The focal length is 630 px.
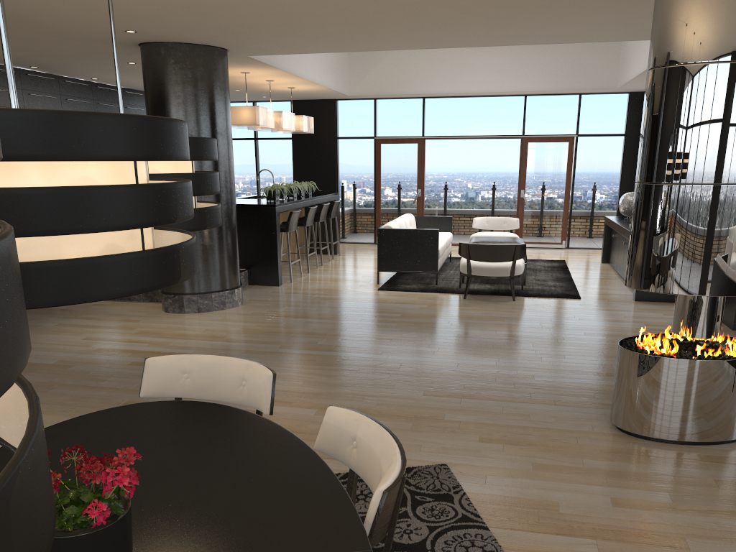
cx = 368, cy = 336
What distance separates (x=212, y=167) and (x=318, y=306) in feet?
6.20

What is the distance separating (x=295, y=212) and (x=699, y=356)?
5966mm

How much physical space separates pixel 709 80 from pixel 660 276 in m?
1.01

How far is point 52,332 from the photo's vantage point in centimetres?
621

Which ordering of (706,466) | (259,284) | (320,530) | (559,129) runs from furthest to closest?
(559,129)
(259,284)
(706,466)
(320,530)

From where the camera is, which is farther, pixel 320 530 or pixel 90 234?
pixel 320 530

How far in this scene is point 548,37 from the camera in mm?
6035

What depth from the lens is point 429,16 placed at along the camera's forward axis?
17.0 feet

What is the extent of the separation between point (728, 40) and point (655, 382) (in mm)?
1801

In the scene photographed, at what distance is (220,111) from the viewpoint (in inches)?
262

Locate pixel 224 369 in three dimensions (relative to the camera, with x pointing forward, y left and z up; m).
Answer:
(2.68, 0.61, -0.14)

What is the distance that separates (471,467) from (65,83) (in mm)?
8194

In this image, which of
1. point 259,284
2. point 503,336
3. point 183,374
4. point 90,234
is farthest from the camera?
point 259,284

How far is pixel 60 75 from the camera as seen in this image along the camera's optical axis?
8608mm

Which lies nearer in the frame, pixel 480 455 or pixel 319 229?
pixel 480 455

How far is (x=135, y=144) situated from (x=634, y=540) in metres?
2.67

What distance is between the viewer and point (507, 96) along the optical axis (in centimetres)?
1147

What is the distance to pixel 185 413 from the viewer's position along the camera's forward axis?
2.20 meters

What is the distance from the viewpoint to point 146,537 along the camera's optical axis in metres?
1.48

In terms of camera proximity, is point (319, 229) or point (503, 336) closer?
point (503, 336)

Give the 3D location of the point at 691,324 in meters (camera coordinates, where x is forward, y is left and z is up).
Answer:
(3.68, -1.88, 0.07)

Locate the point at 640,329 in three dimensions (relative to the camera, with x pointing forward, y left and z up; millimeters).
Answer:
(3809, -1633, 44)

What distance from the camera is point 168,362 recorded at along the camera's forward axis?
2.72 m
